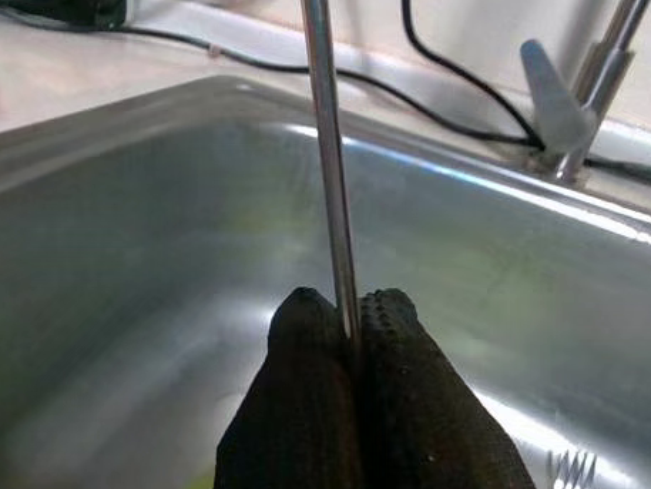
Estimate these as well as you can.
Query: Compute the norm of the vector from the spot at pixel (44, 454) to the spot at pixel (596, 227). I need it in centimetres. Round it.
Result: 35
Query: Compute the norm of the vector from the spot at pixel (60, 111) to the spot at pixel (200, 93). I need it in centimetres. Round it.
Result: 10
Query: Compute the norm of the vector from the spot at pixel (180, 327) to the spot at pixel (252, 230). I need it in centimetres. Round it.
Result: 9
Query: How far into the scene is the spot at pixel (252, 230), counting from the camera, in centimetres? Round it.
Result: 41
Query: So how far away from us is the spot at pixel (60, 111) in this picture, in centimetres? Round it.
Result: 33
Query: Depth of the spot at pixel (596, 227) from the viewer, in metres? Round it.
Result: 0.36
